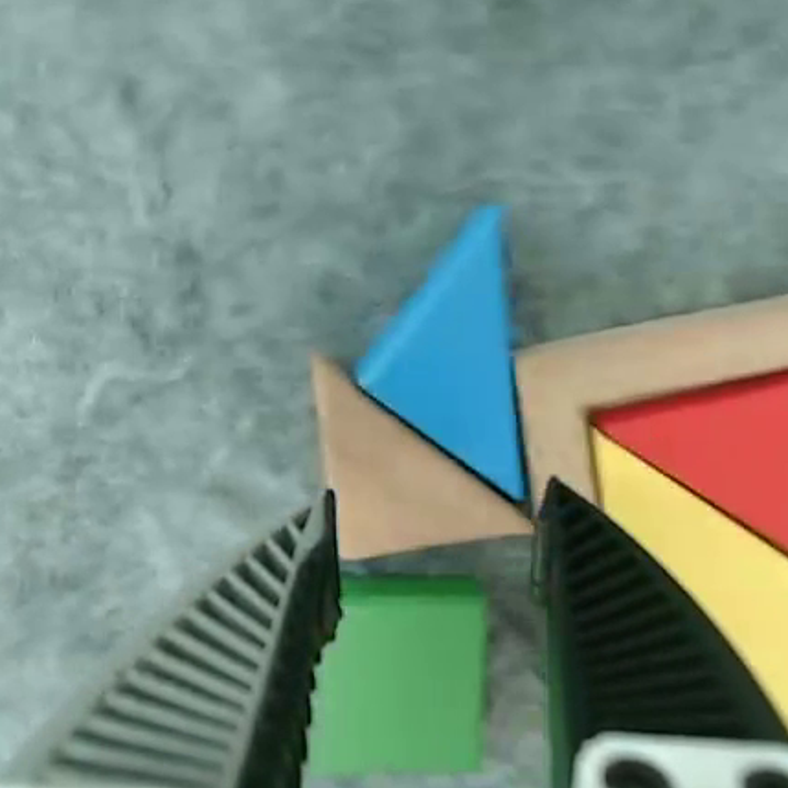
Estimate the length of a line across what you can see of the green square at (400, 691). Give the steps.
Physical size: about 3.7 cm
Edges: (396, 772), (406, 575)
Size in pixels = sqrt((406 - 396)^2 + (772 - 575)^2) = 197 px
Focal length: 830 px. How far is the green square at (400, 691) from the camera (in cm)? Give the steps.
Depth = focal length * physical size / size in pixels = 830 * 3.7 / 197 = 15.6 cm
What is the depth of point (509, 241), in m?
0.13
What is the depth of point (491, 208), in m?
0.13
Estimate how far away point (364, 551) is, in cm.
14.4
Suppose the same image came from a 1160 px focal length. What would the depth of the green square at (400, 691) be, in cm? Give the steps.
Depth = focal length * physical size / size in pixels = 1160 * 3.7 / 197 = 21.8 cm
